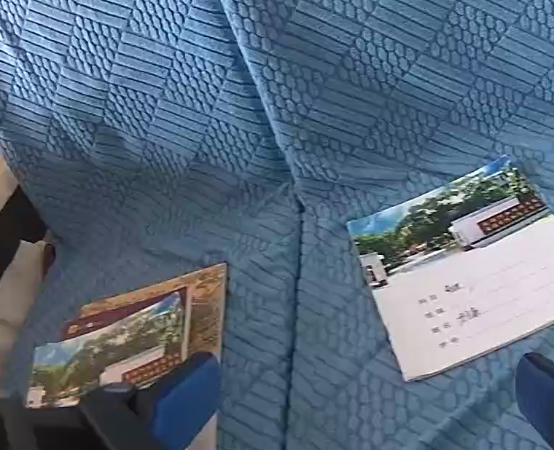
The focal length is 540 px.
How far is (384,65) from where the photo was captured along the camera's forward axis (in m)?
0.47

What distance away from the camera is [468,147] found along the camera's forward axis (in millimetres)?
507

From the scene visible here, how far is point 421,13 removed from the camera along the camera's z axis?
17.19 inches

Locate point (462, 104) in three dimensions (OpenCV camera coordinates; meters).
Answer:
(0.174, -0.117, 0.486)

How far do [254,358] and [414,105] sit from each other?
10.79 inches

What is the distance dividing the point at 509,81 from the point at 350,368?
0.991ft

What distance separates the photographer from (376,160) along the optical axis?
0.53 m

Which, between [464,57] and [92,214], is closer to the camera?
[464,57]

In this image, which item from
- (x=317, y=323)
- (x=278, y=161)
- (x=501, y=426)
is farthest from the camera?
(x=278, y=161)

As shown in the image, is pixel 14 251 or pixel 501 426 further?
pixel 14 251

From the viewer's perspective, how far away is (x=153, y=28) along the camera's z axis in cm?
50.4

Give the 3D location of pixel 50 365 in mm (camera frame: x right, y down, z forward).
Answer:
(-219, 129, 471)

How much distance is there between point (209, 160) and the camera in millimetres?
587

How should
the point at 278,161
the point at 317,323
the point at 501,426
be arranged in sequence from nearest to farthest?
the point at 501,426
the point at 317,323
the point at 278,161

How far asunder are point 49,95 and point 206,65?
196mm

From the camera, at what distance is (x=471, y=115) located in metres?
0.49

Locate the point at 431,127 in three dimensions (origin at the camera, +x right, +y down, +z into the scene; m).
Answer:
(0.148, -0.096, 0.502)

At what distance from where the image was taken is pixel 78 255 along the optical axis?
0.66m

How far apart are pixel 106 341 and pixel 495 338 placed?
33.1 cm

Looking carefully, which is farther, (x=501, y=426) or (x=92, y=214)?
(x=92, y=214)

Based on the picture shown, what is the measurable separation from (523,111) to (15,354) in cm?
62.3

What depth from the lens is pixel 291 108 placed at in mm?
500

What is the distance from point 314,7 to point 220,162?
206 mm
